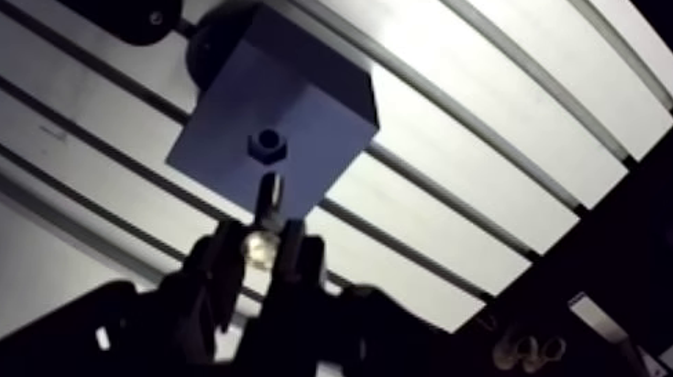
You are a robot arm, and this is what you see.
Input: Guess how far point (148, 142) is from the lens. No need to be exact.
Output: That's 32cm.
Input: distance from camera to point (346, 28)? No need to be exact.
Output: 29cm from the camera.
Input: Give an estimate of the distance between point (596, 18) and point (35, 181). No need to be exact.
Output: Looks like 39cm.
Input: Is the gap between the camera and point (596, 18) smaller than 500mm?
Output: Yes.
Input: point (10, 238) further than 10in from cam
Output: Yes.
